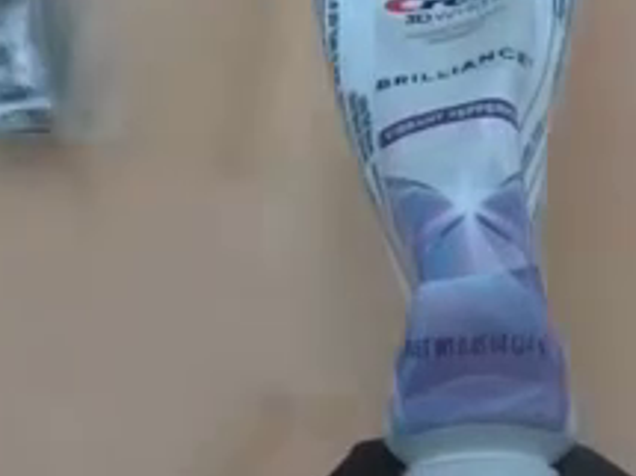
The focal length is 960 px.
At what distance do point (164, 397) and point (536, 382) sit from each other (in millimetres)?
72

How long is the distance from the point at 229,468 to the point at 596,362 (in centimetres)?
5.9

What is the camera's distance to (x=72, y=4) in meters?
0.172

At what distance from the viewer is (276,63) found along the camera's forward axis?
6.56 inches

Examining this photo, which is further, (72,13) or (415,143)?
(72,13)

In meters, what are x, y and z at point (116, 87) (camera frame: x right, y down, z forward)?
(-0.033, -0.025, 0.167)

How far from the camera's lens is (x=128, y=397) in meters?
0.148

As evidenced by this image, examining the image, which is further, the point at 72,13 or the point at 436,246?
the point at 72,13

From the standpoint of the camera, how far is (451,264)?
0.332 feet

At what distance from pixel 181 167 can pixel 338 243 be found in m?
0.029

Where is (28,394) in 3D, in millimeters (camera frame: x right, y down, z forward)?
(-44, 24, 149)

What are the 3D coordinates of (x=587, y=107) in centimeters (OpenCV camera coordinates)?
(4.6, -2.2, 16.1)

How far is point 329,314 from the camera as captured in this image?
0.495 ft

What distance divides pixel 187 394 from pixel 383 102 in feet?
0.196

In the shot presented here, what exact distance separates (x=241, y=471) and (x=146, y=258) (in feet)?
0.123

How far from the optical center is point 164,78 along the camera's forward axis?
167 mm

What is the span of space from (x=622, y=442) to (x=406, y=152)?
0.209 feet

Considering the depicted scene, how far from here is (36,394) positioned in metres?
0.149

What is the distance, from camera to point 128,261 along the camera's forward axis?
156 mm

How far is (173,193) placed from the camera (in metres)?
0.159
